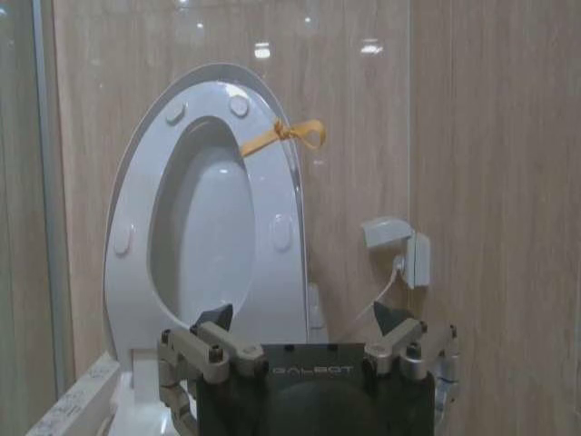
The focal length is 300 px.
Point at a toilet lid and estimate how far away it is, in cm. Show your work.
Position in the image: (204, 226)
Opposite edges: (109, 218), (301, 207)
Size in pixels = √((301 − 109)² + (218 − 207)²) = 192 px
Real size ≈ 36.6 cm
Depth = focal length × real size / size in pixels = 300 × 36.6 / 192 = 57.2 cm
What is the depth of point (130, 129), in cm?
86.6
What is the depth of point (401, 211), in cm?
85.4
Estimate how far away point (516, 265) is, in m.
0.382
